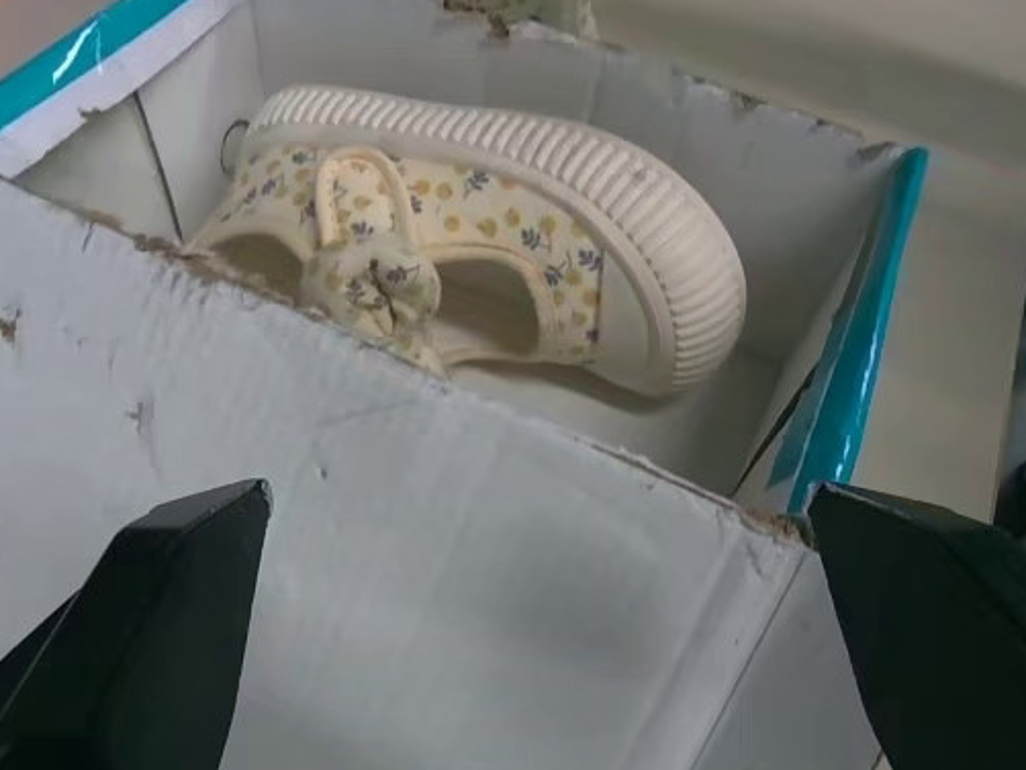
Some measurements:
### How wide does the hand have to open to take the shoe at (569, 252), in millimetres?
About 73 mm across.

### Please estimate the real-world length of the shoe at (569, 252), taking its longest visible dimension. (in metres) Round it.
That's around 0.16 m.

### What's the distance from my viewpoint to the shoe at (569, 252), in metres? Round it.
0.21 m.

